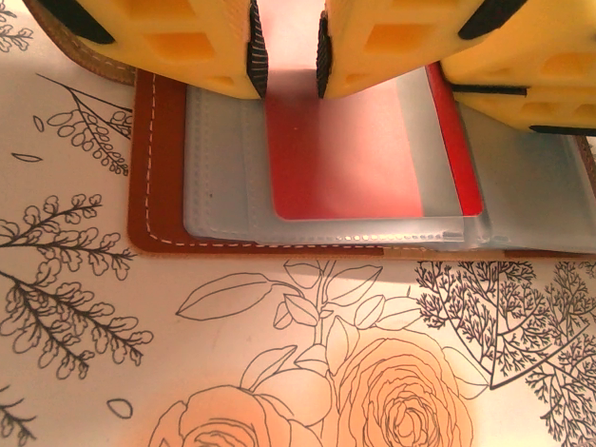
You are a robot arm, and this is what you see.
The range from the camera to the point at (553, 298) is 12 centimetres.
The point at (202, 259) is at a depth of 8 centimetres.
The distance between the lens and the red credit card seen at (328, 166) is 9 centimetres.
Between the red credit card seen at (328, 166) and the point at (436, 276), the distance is 4 centimetres.
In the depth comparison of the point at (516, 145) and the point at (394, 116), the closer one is the point at (394, 116).
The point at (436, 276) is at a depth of 10 centimetres.
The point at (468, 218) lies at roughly 10 centimetres from the camera.
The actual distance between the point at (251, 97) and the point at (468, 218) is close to 6 centimetres.
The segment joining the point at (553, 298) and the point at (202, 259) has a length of 11 centimetres.
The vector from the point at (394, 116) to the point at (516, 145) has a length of 5 centimetres.
